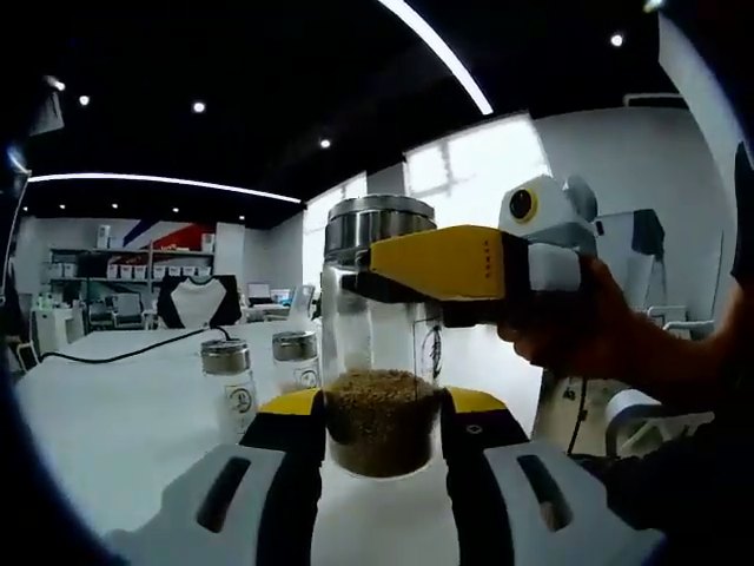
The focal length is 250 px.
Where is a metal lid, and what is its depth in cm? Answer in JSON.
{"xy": [368, 203], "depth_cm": 9.1}
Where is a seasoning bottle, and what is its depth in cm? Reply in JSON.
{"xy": [226, 366], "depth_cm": 15.6}
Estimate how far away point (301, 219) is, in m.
4.423
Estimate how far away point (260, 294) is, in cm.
306.0
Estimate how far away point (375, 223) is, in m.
0.090
